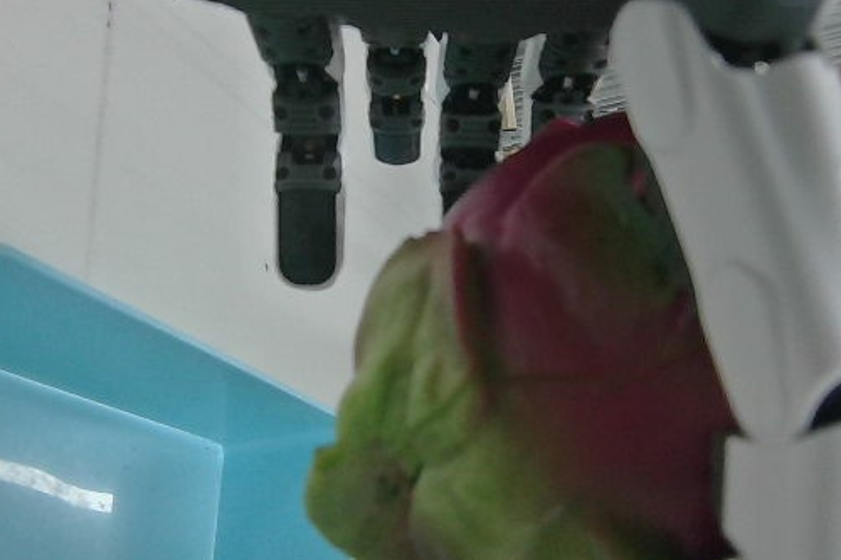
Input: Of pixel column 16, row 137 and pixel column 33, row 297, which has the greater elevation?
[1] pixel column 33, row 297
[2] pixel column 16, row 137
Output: [1] pixel column 33, row 297
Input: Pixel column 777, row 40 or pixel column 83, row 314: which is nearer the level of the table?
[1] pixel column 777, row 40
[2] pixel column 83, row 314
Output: [2] pixel column 83, row 314
